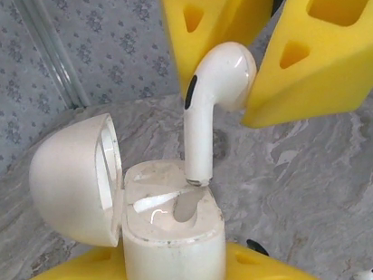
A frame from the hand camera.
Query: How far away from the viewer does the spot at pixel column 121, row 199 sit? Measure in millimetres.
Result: 78 mm
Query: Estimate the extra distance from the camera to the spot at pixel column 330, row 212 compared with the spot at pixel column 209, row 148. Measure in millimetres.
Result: 298 mm
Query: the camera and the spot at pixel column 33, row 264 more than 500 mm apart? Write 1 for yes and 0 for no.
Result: 0
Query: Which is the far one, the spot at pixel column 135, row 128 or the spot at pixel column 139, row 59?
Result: the spot at pixel column 139, row 59
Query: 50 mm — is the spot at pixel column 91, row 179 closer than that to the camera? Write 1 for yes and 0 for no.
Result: 0
